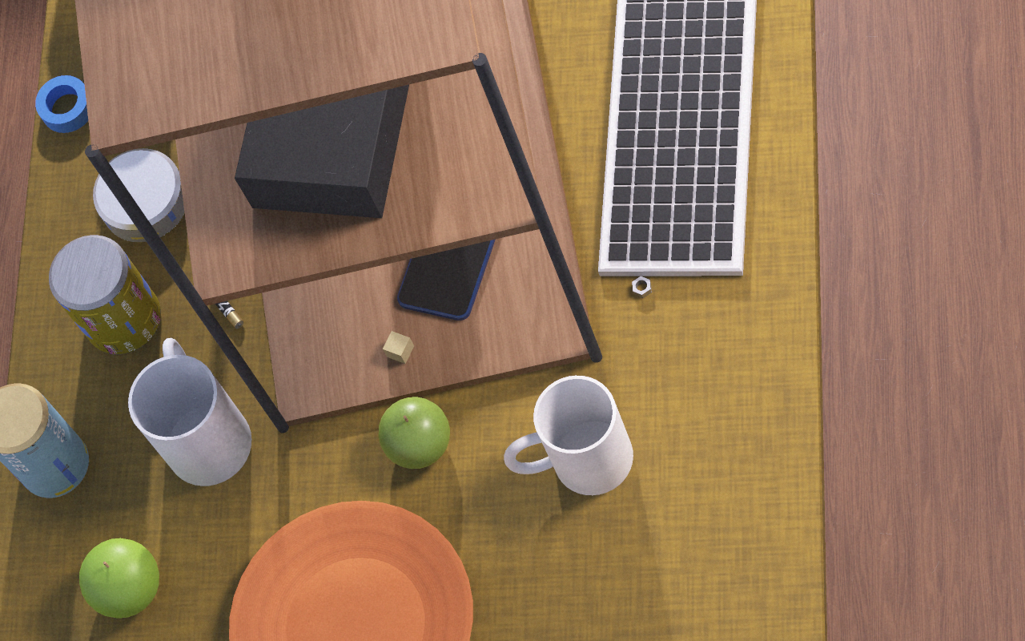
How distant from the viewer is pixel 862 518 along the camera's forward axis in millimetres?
3416

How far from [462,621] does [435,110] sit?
1.454 feet

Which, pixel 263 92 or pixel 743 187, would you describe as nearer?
pixel 263 92

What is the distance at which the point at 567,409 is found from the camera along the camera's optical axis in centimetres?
246.7

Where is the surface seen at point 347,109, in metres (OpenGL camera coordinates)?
(-0.133, 0.170, -2.286)

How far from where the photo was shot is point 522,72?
2.649 metres

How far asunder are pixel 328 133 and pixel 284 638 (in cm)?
47.3

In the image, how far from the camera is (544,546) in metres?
2.470

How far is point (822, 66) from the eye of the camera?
12.041ft

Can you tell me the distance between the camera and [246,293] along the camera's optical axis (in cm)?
230.8

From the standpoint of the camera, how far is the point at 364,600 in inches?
97.47

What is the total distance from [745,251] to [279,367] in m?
0.434

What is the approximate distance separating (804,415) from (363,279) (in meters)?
0.426

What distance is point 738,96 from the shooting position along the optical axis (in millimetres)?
2593

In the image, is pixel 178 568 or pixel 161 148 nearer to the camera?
pixel 178 568

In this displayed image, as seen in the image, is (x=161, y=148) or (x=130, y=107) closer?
(x=130, y=107)

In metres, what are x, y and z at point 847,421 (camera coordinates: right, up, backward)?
(0.410, -0.123, -3.469)
